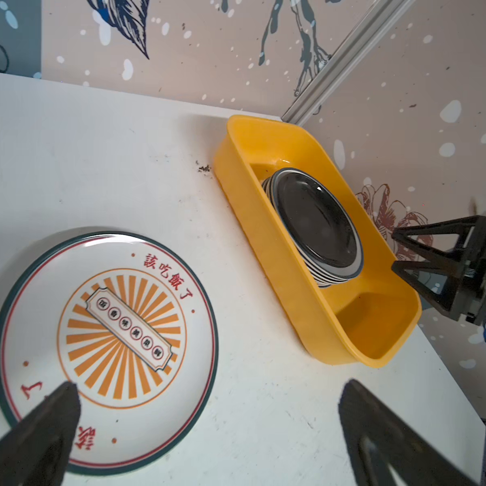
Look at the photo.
Input: Someone directly behind the camera, looking where it looks, wants to face the yellow-orange plastic bin at pixel <354, 321>. Should they turn left or right?
(A) right
(B) left
Output: (A)
Input: If each half of the frame held a separate inventory, which half's inventory, right or left, would contain the plate at pixel <106, 321>?
(A) right
(B) left
Output: (B)
